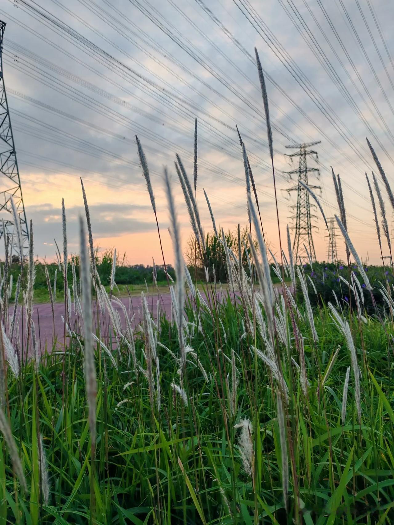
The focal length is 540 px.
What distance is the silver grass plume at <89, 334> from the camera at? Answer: about 38 cm
